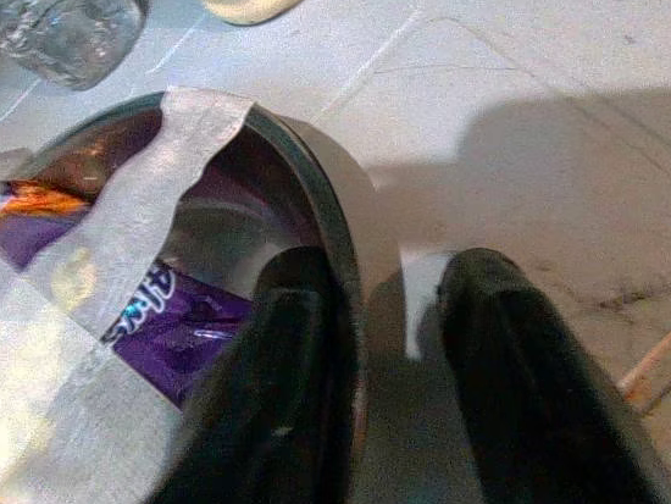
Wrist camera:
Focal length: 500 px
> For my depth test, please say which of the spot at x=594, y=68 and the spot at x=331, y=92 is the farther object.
the spot at x=331, y=92
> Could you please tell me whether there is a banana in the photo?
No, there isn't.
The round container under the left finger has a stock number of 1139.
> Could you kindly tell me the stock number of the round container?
1139
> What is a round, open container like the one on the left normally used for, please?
Holding things.
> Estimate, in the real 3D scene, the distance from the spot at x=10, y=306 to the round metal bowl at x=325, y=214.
around 8.7 centimeters
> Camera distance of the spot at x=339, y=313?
around 8.6 centimeters
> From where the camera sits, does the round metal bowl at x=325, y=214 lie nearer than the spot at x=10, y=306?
yes
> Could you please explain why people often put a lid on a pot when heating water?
A lid keeps the heat in, so the water boils sooner.
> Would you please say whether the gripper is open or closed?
It is open.
